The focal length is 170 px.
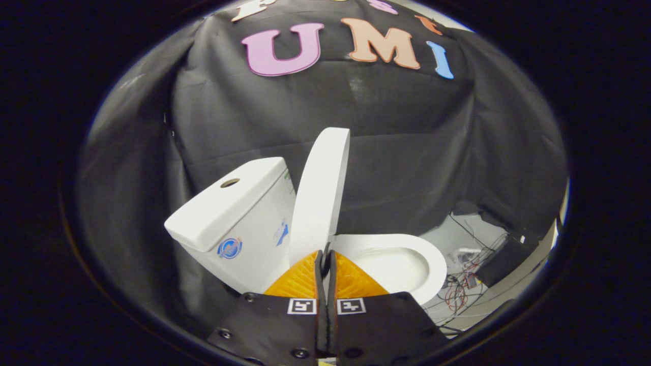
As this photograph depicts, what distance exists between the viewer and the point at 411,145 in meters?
0.71

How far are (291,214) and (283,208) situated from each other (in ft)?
0.17

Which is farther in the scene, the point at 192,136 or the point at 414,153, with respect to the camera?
the point at 414,153

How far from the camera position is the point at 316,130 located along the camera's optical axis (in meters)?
0.60

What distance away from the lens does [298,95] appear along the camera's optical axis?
51.2cm

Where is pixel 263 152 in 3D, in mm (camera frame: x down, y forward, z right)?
(-167, 597, -259)

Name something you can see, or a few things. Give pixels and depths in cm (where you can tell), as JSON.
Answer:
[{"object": "white boxy cistern", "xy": [231, 213], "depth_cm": 23.4}, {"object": "pale floor", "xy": [457, 239], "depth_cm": 81.8}, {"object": "white ceramic toilet", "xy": [285, 229], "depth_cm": 42.3}, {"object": "white oval seat ring", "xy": [402, 259]}, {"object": "black cloth wall", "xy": [396, 152], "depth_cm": 71.5}, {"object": "white plastic toilet lid", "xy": [321, 192], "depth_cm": 13.4}]

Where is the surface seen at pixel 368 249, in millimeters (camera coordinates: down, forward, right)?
(202, 455, 116)

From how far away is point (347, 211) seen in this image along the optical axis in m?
0.81

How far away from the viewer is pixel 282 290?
0.255 feet

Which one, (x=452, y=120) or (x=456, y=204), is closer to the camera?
(x=452, y=120)

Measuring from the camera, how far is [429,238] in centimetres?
88.0

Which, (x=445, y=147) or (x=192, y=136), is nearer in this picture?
(x=192, y=136)

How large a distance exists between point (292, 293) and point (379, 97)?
0.73 meters

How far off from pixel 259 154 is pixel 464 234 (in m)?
1.34

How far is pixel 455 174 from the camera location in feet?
2.78

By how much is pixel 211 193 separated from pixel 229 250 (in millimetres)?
149

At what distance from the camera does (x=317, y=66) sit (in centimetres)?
45.2
